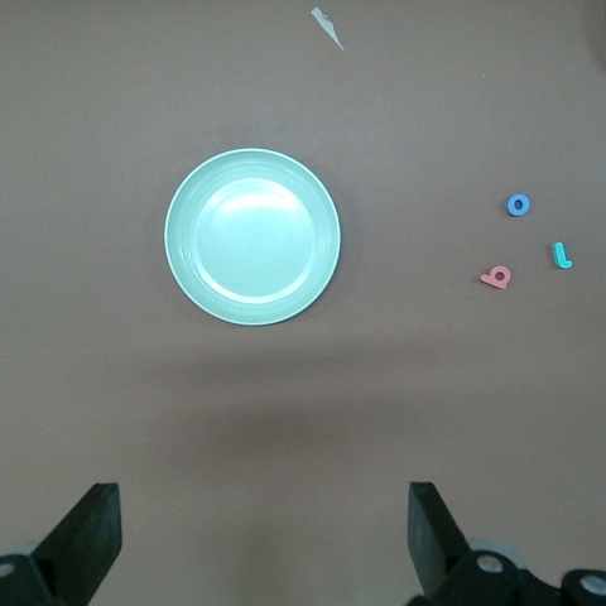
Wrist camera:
**Question:** How wide must the gripper open to fit around the green plate (cm)?
**Answer:** 19.7

**Question:** depth from camera for the green plate
I need it in cm.
**Answer:** 57.1

